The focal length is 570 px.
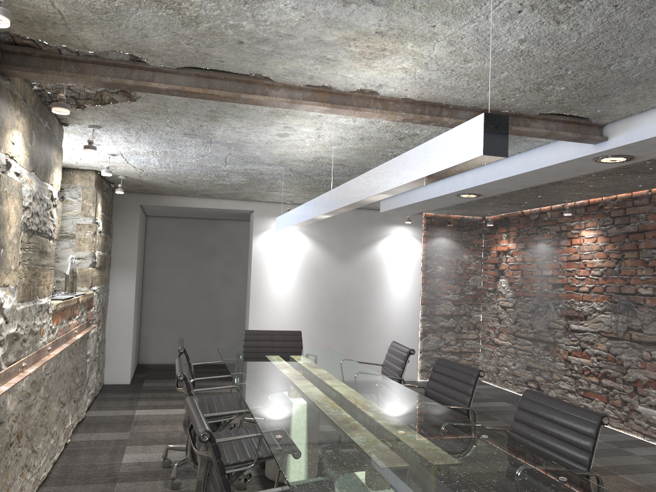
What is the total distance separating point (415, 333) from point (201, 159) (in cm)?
396

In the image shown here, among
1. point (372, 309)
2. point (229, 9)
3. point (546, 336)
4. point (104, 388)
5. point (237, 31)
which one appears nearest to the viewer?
point (229, 9)

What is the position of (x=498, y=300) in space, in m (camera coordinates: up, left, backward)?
(-0.53, -1.66, -5.53)

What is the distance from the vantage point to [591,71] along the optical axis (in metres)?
2.26

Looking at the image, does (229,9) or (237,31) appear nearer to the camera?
(229,9)

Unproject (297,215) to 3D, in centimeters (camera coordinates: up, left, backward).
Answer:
(20, 20, -372)

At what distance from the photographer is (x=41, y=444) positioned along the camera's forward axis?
10.7ft

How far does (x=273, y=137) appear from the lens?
11.7ft

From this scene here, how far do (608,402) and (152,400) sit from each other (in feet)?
13.3

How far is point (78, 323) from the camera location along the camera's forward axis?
4.33 meters

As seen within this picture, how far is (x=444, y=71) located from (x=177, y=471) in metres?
2.69

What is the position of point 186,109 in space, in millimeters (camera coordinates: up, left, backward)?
(725, 756, -3027)

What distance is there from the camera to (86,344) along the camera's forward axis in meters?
4.88

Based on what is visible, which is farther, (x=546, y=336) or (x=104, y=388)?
(x=104, y=388)

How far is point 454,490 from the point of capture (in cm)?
160

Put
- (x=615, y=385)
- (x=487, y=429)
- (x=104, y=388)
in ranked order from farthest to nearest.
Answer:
(x=104, y=388), (x=615, y=385), (x=487, y=429)

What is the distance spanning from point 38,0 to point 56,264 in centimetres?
353

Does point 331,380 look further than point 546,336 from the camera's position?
No

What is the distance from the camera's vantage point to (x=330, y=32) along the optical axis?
1.99 m

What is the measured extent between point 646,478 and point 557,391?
983 millimetres

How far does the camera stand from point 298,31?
1.99 metres

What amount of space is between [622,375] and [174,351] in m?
5.66

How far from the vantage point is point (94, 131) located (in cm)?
360
